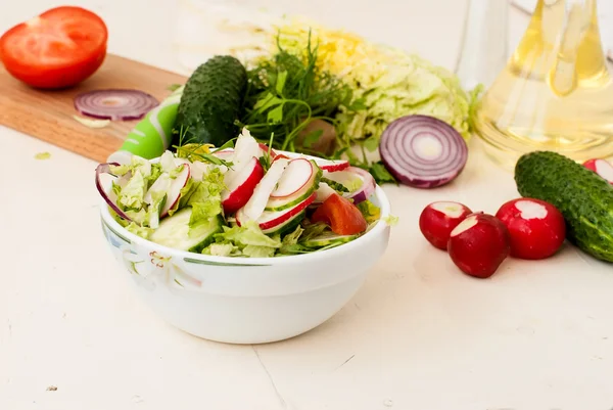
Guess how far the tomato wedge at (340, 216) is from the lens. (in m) 0.658 m
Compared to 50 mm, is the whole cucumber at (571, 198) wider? no
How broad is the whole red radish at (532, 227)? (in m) 0.041 m
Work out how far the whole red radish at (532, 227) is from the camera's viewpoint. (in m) 0.784 m
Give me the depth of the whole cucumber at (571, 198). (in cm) 79.7 cm
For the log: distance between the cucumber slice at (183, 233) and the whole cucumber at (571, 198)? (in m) 0.279 m
